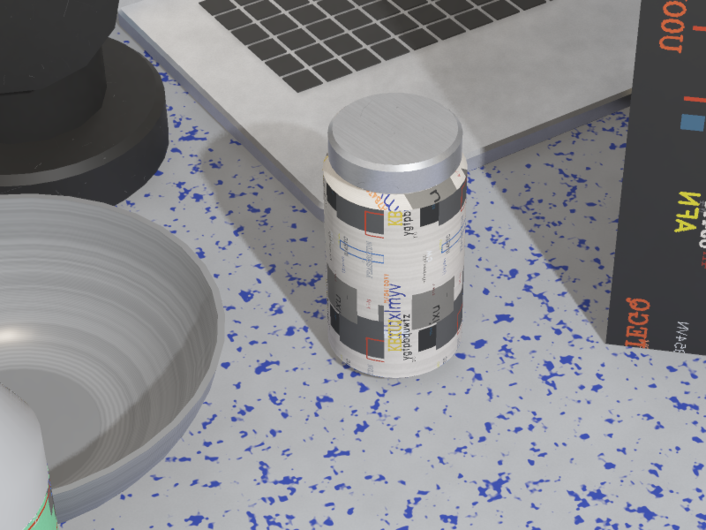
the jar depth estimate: 73 centimetres
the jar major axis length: 13 centimetres
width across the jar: 6 centimetres
